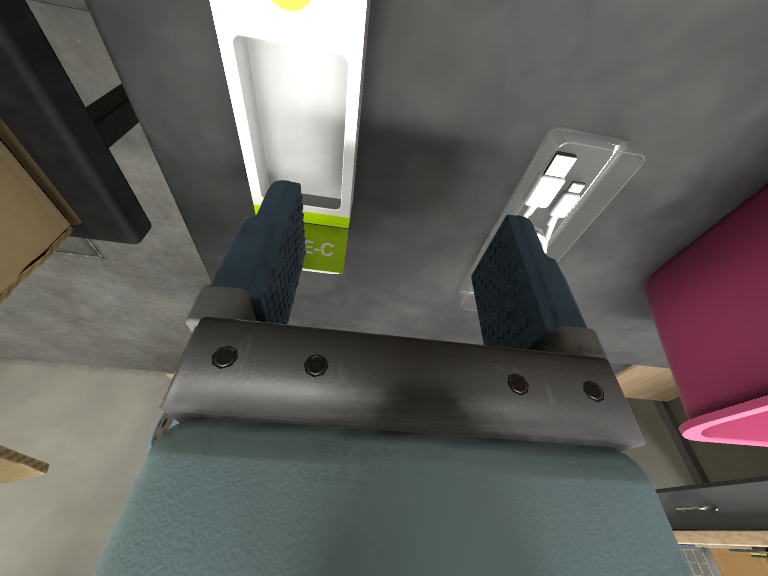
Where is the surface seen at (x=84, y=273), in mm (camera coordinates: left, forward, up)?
(1368, 1412, 66)

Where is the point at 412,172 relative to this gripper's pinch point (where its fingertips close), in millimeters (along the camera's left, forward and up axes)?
(-11, 50, 45)

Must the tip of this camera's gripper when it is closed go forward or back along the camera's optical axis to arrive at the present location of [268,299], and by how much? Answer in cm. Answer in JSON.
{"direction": "back", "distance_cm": 4.4}

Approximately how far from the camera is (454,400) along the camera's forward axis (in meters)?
0.062

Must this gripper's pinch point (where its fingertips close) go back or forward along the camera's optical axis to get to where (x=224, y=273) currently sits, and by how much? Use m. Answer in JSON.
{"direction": "back", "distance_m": 0.049}

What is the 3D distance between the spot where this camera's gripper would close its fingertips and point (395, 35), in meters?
0.085

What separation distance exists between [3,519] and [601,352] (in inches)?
116.71

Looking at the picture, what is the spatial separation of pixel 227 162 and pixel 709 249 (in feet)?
0.990

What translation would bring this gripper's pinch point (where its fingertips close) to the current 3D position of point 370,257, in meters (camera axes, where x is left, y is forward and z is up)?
(0.016, 0.107, 0.001)

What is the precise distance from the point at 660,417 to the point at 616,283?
229.2cm

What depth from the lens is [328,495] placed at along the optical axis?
49 millimetres

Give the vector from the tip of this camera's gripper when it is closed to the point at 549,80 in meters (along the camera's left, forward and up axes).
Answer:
(-0.070, 0.012, 0.073)

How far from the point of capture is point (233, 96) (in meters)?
0.126

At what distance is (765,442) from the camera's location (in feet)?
0.665

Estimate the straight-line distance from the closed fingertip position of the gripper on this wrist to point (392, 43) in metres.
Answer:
0.083

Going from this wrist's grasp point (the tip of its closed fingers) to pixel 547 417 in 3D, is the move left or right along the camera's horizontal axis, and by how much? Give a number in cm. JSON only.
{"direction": "right", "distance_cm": 2.8}

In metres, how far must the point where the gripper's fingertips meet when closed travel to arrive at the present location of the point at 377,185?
0.071

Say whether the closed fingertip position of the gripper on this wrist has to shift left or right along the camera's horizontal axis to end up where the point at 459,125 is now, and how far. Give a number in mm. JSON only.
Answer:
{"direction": "right", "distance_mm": 33}

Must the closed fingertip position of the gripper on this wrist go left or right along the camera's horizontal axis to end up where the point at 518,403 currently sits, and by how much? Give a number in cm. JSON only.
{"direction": "right", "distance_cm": 2.2}

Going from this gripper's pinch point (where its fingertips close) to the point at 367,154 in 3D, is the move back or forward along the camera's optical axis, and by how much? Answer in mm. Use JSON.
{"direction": "forward", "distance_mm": 42}
